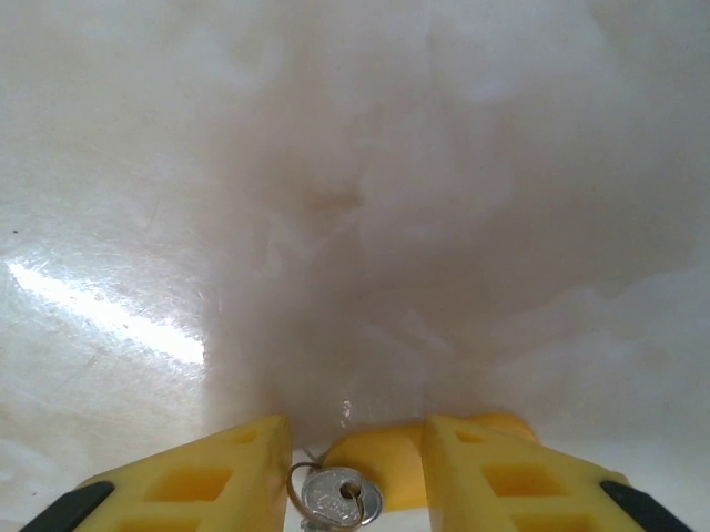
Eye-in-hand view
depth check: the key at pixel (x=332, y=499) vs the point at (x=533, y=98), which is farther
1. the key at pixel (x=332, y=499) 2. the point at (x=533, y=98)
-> 1
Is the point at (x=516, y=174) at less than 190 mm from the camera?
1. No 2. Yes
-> 2
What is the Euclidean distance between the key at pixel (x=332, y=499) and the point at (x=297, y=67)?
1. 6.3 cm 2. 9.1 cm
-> 2
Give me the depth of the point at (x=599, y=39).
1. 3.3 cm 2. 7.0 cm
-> 2
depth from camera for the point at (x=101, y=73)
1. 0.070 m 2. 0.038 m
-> 1
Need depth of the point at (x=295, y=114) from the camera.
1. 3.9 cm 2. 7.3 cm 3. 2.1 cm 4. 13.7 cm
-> 2
